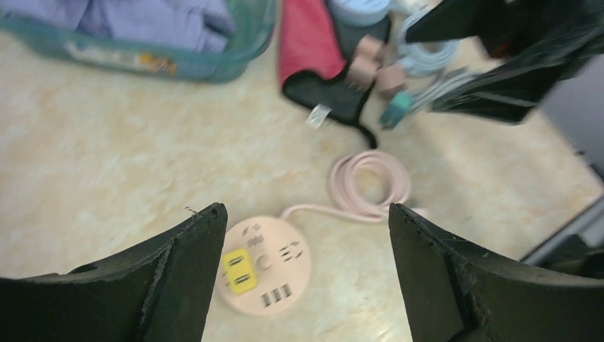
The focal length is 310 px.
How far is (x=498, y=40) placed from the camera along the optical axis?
0.285m

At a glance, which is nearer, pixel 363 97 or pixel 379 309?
pixel 379 309

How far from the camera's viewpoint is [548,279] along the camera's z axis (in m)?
0.060

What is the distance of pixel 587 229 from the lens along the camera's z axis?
48.6 cm

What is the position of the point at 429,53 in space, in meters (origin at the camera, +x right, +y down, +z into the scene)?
(0.215, -0.206, 0.535)

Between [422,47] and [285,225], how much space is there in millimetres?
402

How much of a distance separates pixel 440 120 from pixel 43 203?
56.5 cm

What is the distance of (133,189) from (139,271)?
34.5cm

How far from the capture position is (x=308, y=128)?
0.455 metres

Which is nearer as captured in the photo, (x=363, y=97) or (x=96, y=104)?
(x=96, y=104)

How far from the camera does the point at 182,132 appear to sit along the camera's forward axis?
413 millimetres

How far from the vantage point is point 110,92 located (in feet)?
1.356

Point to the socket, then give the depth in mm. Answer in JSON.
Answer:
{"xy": [274, 266], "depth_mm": 344}

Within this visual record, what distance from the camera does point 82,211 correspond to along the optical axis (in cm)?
35.1

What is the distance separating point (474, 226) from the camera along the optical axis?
0.449 metres

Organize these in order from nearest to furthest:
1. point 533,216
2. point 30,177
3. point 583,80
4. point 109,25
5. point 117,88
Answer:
point 30,177
point 109,25
point 117,88
point 533,216
point 583,80

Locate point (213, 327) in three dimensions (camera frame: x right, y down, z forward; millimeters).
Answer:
(-103, 171, 334)

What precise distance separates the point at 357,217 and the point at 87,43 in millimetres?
393
